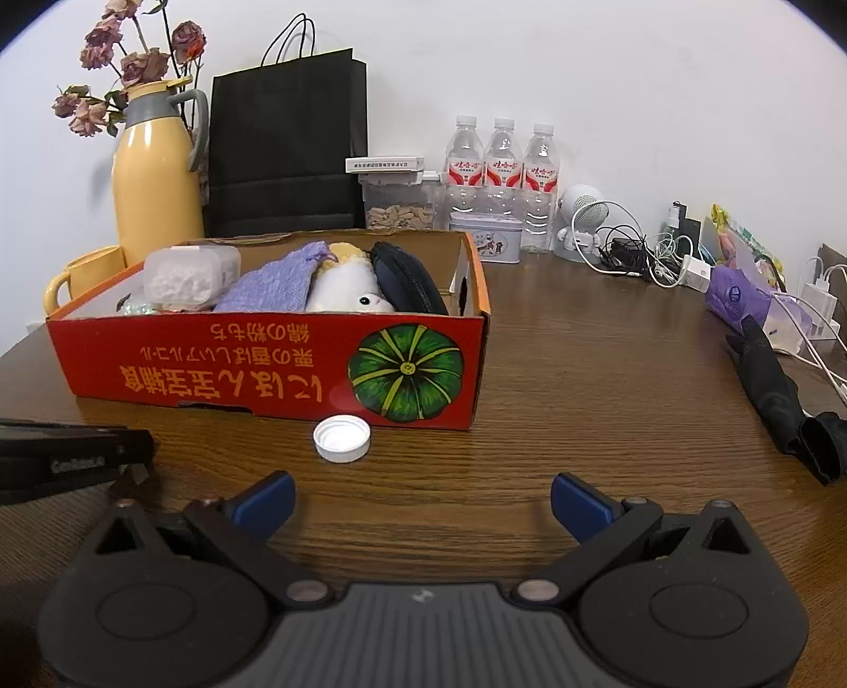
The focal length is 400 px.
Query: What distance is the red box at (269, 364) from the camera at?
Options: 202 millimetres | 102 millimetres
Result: 202 millimetres
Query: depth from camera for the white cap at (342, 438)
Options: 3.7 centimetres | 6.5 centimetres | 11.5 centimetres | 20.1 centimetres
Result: 20.1 centimetres
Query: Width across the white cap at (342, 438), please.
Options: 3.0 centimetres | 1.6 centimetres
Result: 3.0 centimetres
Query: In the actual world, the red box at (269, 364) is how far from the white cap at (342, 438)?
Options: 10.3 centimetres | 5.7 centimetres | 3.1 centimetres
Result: 5.7 centimetres
